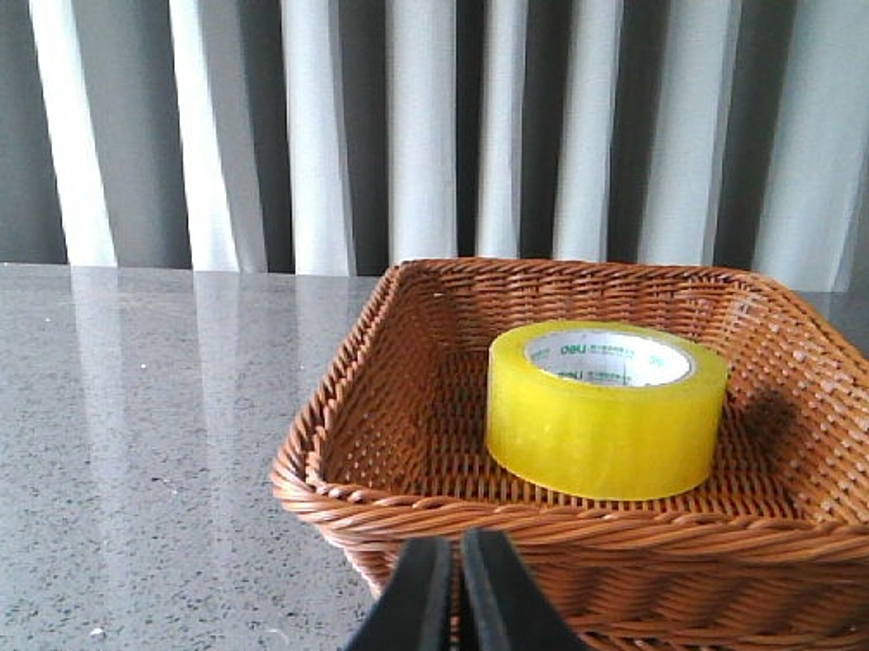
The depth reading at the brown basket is 346 mm.
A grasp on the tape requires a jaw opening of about 106 mm.
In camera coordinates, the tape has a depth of 360 mm.
